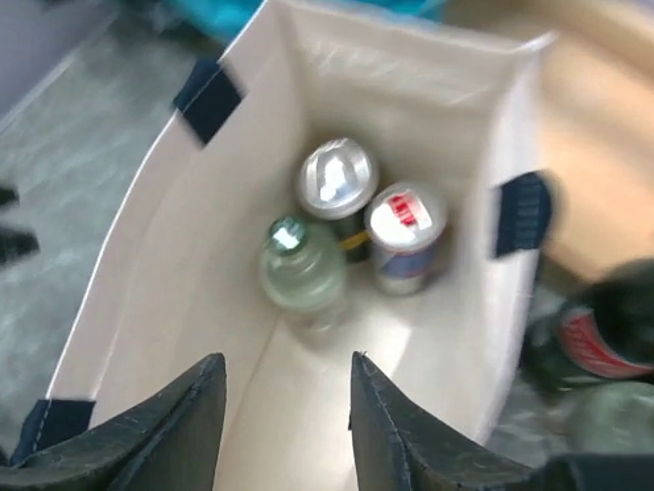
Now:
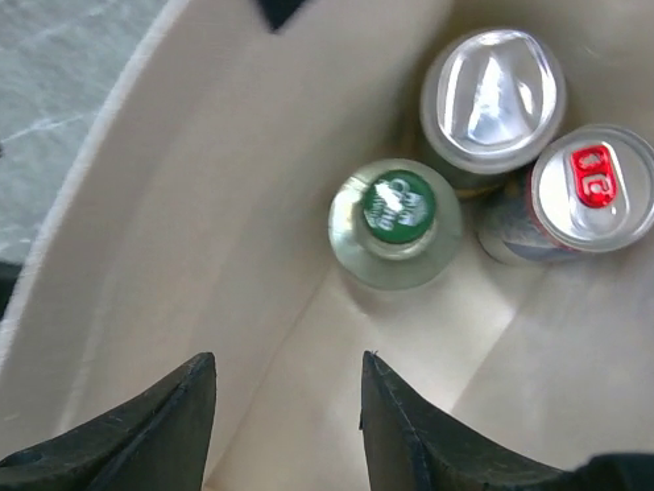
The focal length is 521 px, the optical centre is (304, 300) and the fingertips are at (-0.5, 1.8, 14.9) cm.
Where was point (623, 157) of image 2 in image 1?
[418, 197]
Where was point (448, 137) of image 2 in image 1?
[316, 202]
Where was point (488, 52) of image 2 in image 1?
[329, 153]
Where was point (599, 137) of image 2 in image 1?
[401, 189]
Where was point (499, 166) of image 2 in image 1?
[347, 211]
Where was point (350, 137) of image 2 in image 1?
[262, 216]
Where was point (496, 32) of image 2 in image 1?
[334, 141]
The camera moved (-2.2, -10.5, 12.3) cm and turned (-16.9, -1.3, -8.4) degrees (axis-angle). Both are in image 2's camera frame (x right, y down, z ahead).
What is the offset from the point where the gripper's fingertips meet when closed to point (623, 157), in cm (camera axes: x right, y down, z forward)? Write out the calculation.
Match in image 1: (418, 197)
Lens distortion: small
With the camera's turn undone = (418, 197) rotated by (16.9, 1.3, 8.4) degrees = (471, 43)
Parallax in x = 471 - 623 = -152 px
Pixels from centre = 471 - 304 = 167 px
Depth = (focal length × move right - pixels from centre × move ahead) / parallax = (521 × (-2.2) - 167 × 12.3) / (-152) = (-1146.2 - 2054.1) / (-152) = -3200.3 / (-152) = 21.1 cm
Right of the camera ≈ 13.1 cm
Down from the camera ≈ -5.9 cm
Offset = (right, down, depth) - fingertips = (13.1, -5.9, 21.1) - (-0.5, 1.8, 14.9) = (13.6, -7.7, 6.2) cm
Between the fingers? no
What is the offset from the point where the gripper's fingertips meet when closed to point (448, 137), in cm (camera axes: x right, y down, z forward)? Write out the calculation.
Match in image 1: (316, 202)
Lens distortion: small
With the camera's turn undone = (316, 202) rotated by (16.9, 1.3, 8.4) degrees = (358, 33)
Parallax in y = 33 - 137 = -104 px
Pixels from centre = 33 - 300 = -267 px
Depth = (focal length × move down - pixels from centre × move ahead) / parallax = (521 × (-10.5) - (-267) × 12.3) / (-104) = (-5470.5 - (-3284.1)) / (-104) = -2186.4 / (-104) = 21.0 cm
Right of the camera = (x - centre x) × depth / focal length = (448 - 304) × 21.0 / 521 = 5.8 cm
Down from the camera = (y - centre y) × depth / focal length = (137 - 300) × 21.0 / 521 = -6.6 cm
Offset = (right, down, depth) - fingertips = (5.8, -6.6, 21.0) - (-0.5, 1.8, 14.9) = (6.3, -8.4, 6.1) cm
Between the fingers? no
